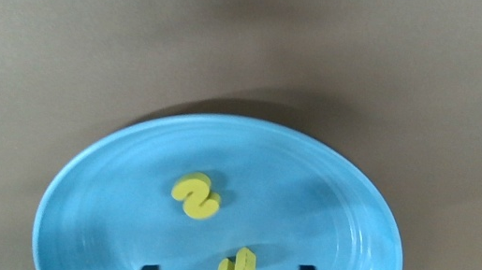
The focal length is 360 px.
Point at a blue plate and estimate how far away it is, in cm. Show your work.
Location: (299, 206)
Edge pixels: (34, 240), (399, 240)
Size in pixels = 399 − 34 = 365 px
Physical size ≈ 18.7 cm
Distance from the camera = focal length × physical size / size in pixels = 360 × 18.7 / 365 = 18.4 cm
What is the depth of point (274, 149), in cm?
17.5
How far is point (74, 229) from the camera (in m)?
0.20
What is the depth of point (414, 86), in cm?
17.3
